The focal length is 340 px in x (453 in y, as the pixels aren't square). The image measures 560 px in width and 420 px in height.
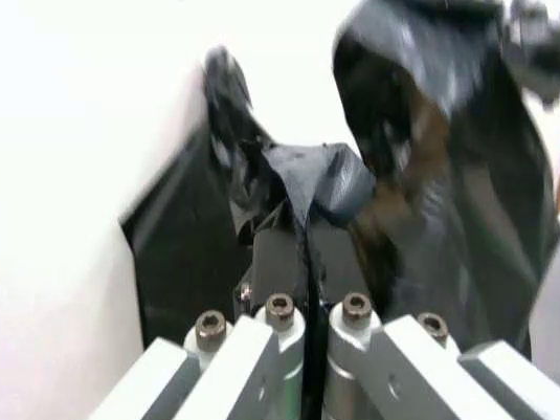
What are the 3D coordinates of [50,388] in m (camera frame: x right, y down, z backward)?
(-0.301, 0.176, -0.429)

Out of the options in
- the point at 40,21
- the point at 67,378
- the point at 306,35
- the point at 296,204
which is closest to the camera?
the point at 296,204

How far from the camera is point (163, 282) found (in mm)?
455

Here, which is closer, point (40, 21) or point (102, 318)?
point (40, 21)

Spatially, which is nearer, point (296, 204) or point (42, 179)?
point (296, 204)

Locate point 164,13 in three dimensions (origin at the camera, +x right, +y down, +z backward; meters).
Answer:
(-0.145, -0.187, -0.428)

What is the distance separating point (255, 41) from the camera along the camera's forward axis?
511mm

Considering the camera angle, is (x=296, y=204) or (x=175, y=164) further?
(x=175, y=164)

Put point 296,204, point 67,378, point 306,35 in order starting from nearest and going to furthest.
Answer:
1. point 296,204
2. point 67,378
3. point 306,35

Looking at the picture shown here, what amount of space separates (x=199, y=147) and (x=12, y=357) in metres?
0.302

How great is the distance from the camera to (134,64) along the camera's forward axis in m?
0.418

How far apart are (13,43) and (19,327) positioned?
0.802 ft

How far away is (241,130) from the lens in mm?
488

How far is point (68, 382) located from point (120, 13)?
36.5 centimetres

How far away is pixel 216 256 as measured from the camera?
1.657 ft

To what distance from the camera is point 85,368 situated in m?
0.451

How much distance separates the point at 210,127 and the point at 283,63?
0.155m

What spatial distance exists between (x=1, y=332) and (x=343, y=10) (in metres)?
0.610

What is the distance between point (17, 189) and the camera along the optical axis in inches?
14.51

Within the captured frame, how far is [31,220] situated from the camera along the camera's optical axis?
15.06 inches

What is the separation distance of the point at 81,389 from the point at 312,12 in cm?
54.9

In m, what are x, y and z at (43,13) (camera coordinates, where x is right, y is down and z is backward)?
(-0.252, -0.158, -0.355)

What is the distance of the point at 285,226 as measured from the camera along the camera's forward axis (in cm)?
12.7
